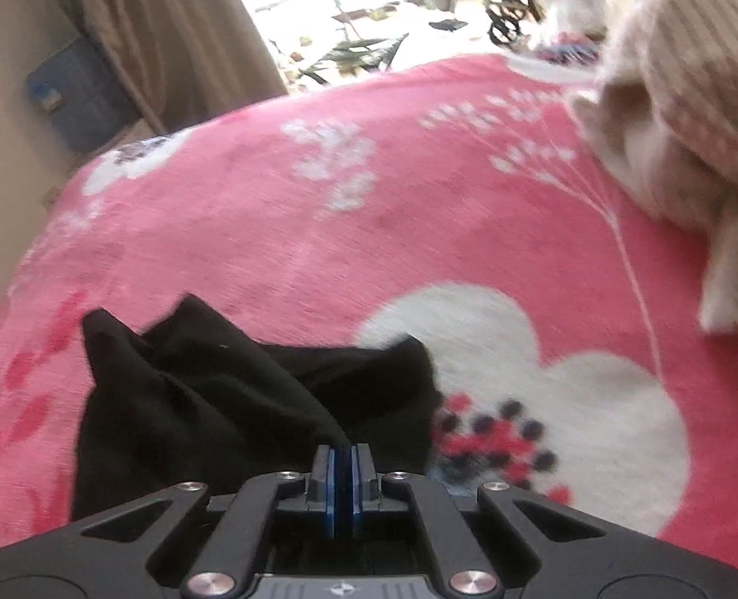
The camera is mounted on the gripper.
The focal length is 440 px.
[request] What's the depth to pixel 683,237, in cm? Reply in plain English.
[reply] Measured from the camera, pixel 683,237 is 23.5 cm away.
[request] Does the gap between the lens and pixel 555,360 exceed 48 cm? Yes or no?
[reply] no
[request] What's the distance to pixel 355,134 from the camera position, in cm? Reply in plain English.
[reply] The depth of pixel 355,134 is 40.5 cm.
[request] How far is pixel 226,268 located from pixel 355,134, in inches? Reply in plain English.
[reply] Measured in 3D, the distance from pixel 226,268 to pixel 355,134 is 7.0 in.
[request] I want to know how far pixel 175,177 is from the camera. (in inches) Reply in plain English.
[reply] The camera sees pixel 175,177 at a depth of 18.6 in.
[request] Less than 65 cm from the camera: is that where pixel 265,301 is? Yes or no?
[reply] yes
